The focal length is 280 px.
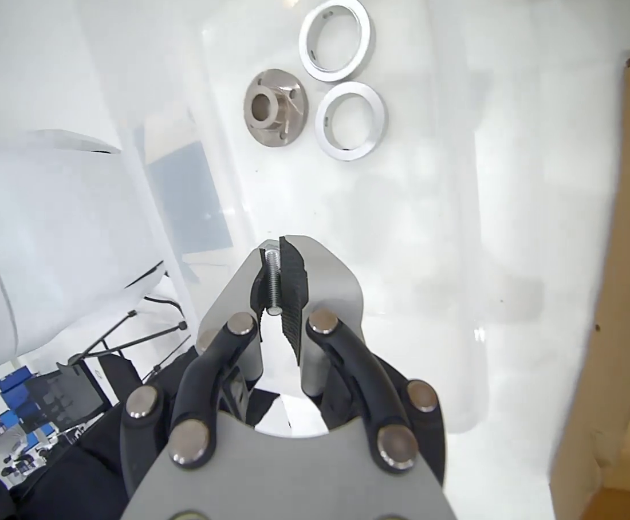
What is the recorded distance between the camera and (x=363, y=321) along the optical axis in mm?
257

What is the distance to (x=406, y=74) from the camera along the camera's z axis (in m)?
0.17

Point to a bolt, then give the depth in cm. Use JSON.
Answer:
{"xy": [272, 285], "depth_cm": 12.3}

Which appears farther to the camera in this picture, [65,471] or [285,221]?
[65,471]

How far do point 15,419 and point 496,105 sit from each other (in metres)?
5.96

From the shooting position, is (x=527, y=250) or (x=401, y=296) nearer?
(x=527, y=250)

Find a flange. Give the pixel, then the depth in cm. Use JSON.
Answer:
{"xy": [275, 106], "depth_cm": 19.1}

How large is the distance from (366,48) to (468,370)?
252mm

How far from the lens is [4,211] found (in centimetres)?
19.8

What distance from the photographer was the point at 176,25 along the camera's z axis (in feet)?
0.71

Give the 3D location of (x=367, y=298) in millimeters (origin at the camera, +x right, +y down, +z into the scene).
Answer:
(44, 34, 246)

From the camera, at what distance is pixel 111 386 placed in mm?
1573

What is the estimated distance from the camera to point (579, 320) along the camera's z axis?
18.2 centimetres

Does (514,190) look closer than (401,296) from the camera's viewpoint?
Yes

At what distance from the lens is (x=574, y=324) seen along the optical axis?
18.5 cm

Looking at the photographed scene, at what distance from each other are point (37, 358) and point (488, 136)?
4.89m

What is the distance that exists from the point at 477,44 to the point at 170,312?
187.1 cm

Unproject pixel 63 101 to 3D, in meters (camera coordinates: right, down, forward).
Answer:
(-1.378, -0.866, 1.325)

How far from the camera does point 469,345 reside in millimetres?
223
